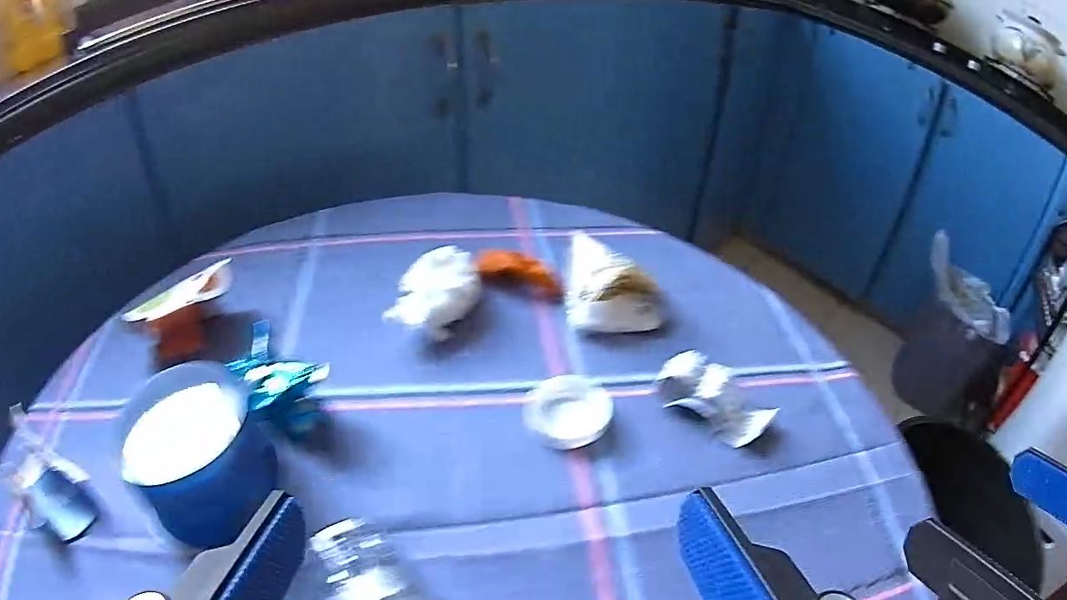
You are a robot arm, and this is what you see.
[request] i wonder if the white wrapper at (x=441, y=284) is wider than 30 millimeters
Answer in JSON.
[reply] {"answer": true}
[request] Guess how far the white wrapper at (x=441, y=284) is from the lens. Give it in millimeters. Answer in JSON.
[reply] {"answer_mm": 316}
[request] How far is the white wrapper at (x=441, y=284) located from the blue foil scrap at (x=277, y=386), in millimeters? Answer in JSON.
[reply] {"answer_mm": 115}
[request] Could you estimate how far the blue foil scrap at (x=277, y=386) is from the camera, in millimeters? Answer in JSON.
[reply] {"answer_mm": 254}
